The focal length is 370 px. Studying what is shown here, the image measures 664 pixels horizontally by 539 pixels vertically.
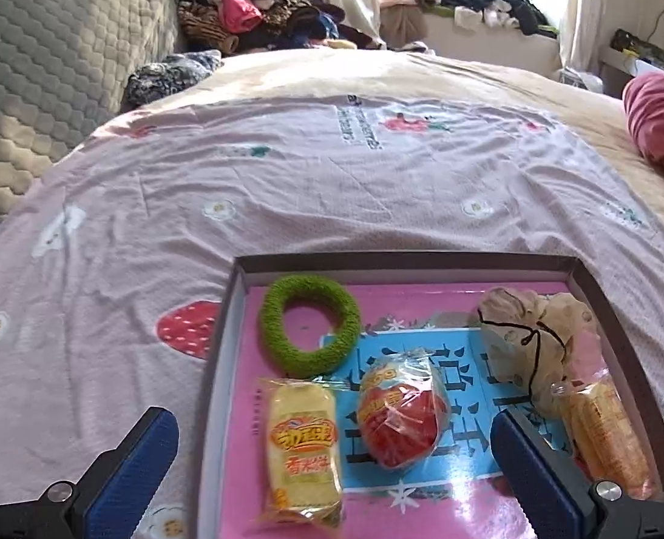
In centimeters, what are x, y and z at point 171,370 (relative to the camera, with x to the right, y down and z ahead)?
(-11.6, 7.1, 24.6)

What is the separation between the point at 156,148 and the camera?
514 mm

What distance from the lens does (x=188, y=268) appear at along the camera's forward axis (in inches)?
12.62

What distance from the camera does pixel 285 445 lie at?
181 millimetres

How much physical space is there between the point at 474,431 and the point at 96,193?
506 millimetres

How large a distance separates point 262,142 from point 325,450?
0.43m

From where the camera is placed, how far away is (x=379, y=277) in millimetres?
301

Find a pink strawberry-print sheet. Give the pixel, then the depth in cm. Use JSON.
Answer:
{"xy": [344, 176], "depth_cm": 42.2}

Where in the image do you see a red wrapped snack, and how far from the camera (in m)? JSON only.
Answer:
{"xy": [401, 414], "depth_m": 0.169}

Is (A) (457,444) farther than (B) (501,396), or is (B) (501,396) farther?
(B) (501,396)

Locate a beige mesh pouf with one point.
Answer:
(530, 339)

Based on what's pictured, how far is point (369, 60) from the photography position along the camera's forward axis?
3.588 feet

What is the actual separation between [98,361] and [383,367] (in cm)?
21.8

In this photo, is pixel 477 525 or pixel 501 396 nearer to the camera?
pixel 477 525

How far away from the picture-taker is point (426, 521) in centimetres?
16.9

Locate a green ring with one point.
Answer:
(309, 331)

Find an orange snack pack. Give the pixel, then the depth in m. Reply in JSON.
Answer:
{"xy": [608, 435], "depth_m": 0.165}

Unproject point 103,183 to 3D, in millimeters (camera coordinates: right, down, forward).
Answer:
(-317, -126, 444)

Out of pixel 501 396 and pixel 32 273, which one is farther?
pixel 32 273

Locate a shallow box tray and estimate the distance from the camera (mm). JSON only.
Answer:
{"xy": [222, 371], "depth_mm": 230}

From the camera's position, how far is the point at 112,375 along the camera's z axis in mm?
238

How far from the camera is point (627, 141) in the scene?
693mm

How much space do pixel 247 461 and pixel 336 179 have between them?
313mm
